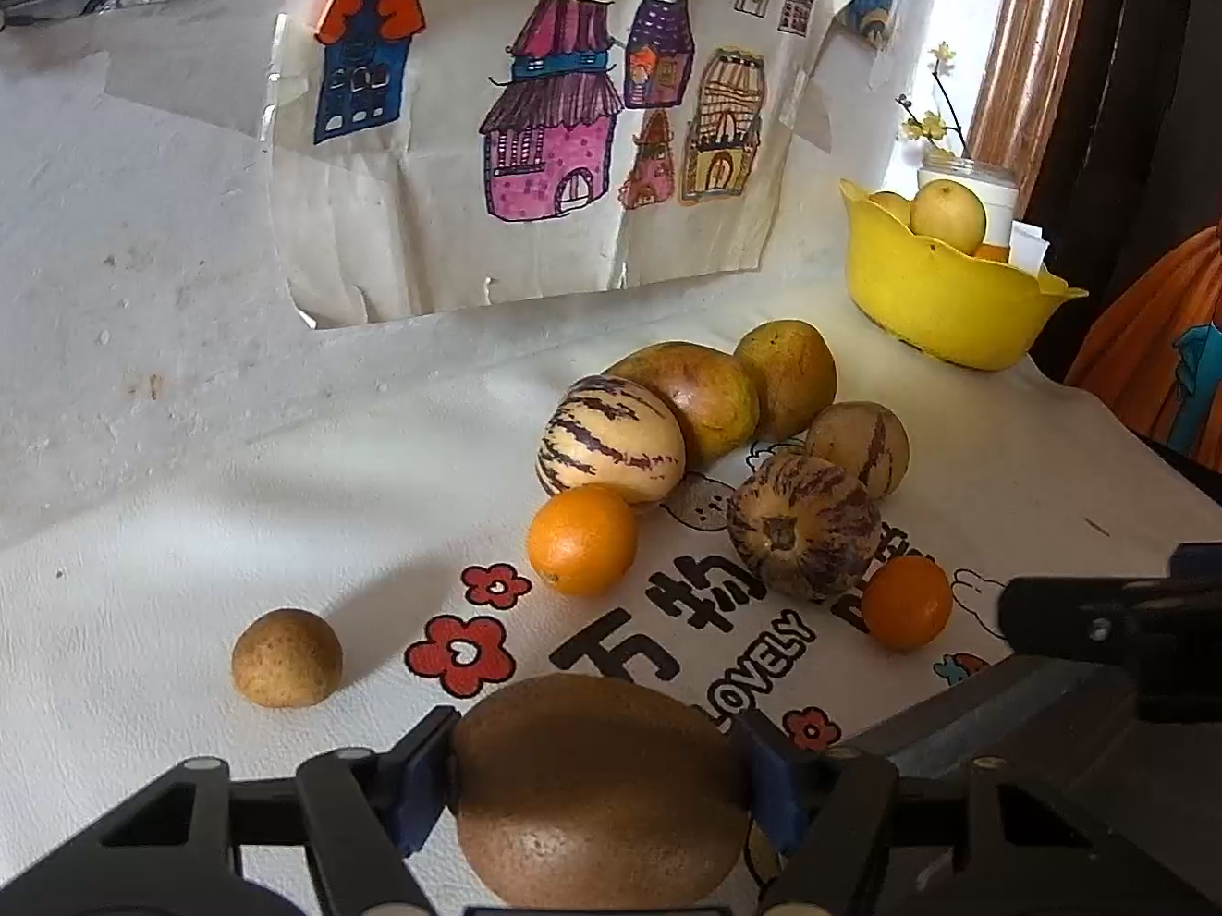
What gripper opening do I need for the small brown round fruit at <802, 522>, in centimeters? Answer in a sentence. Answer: The small brown round fruit at <802, 522> is roughly 5.1 centimeters across.
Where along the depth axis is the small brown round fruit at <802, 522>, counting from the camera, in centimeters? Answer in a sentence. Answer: From where the picture was taken, the small brown round fruit at <802, 522> is about 21.6 centimeters away.
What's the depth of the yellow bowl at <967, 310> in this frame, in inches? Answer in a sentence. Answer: The range from the camera to the yellow bowl at <967, 310> is 16.6 inches.
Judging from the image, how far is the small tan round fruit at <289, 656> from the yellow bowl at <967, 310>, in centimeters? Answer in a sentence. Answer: Between the small tan round fruit at <289, 656> and the yellow bowl at <967, 310>, the distance is 48.1 centimeters.
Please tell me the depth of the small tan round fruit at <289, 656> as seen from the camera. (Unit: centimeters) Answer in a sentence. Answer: Seen from the camera, the small tan round fruit at <289, 656> lies at a depth of 15.7 centimeters.
